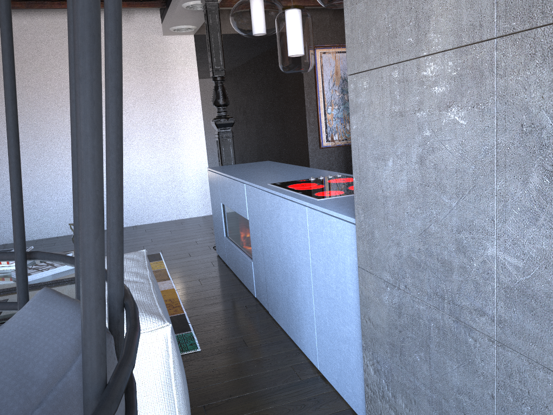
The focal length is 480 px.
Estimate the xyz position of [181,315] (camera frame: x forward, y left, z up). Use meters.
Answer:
(3.16, 0.63, -0.69)

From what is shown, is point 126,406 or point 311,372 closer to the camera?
point 126,406

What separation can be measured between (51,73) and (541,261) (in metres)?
6.14

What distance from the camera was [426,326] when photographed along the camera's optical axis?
1.37 m

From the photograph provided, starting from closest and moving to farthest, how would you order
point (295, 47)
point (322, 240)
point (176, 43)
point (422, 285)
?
1. point (422, 285)
2. point (322, 240)
3. point (295, 47)
4. point (176, 43)

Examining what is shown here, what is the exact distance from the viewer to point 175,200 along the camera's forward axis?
654 centimetres

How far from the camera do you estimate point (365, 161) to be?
1.58 metres

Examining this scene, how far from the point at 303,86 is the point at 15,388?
6.93m

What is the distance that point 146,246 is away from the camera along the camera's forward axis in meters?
5.18

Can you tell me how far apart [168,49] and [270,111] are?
2622mm

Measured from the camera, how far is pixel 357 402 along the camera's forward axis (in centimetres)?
193

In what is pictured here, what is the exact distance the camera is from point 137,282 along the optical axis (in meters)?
1.84

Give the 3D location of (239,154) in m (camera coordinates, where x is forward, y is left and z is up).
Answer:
(11.06, 0.85, 1.30)

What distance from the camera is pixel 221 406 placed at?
2.12m

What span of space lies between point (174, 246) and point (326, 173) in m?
2.44

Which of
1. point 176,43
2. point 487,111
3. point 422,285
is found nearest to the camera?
point 487,111

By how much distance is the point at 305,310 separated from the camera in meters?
2.38

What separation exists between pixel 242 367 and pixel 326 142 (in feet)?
16.6

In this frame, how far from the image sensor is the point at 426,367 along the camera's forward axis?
4.59 ft

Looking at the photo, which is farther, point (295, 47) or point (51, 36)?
point (51, 36)

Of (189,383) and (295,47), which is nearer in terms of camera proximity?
(189,383)

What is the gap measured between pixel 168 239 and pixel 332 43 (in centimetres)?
372

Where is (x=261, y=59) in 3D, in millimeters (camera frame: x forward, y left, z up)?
(8593, 276, 2716)
